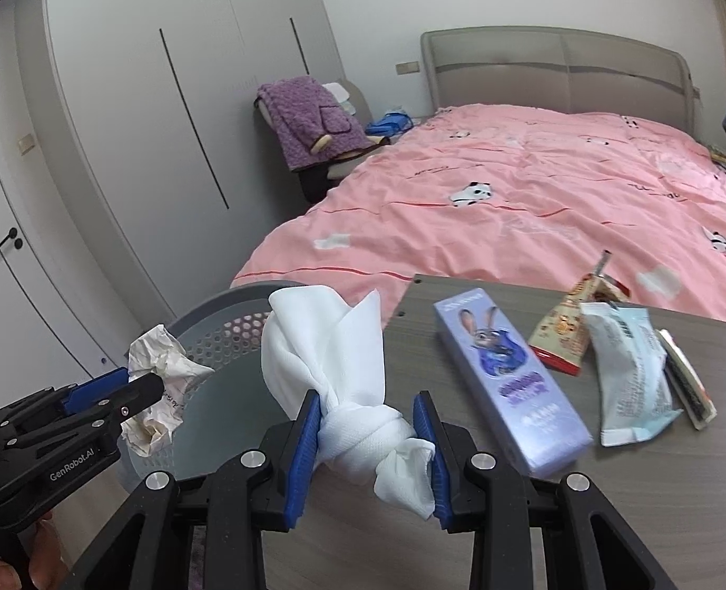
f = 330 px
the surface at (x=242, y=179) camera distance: 57 in
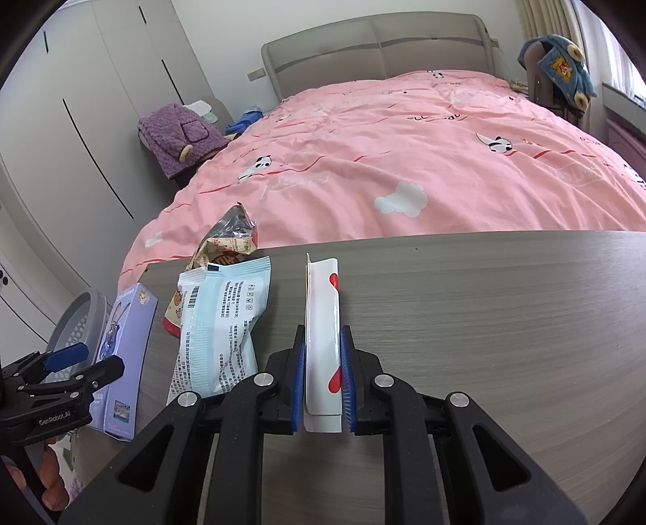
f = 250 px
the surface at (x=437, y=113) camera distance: 22 in
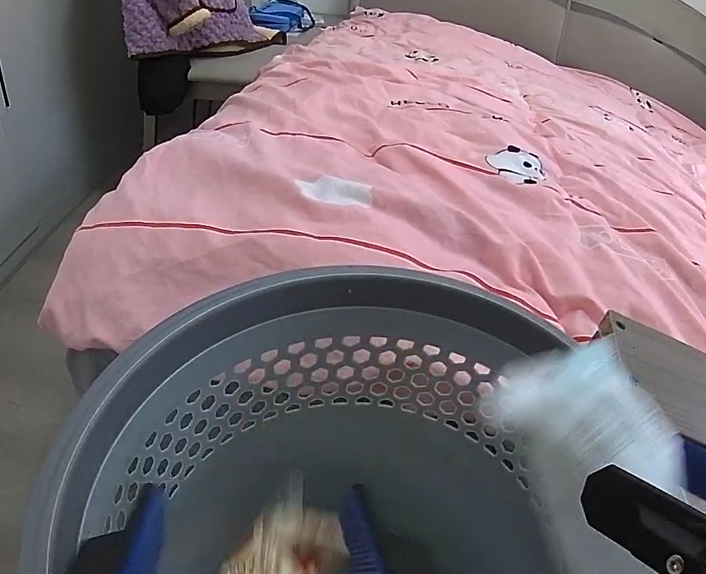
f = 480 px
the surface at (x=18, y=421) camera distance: 31 in
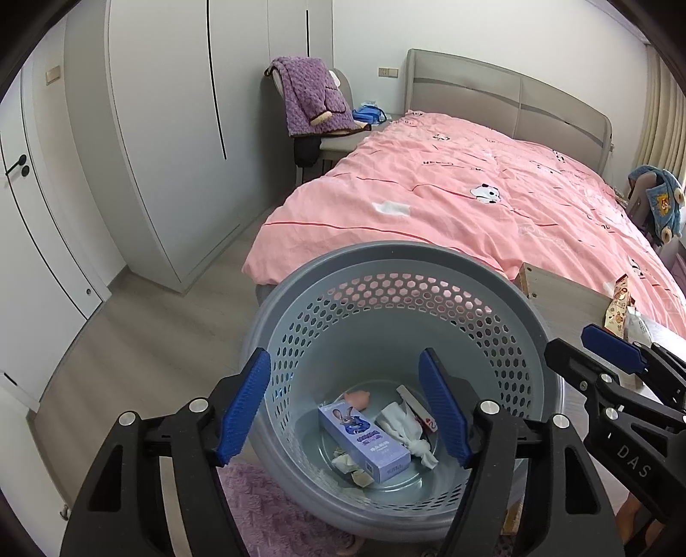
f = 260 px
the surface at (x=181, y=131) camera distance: 31 in
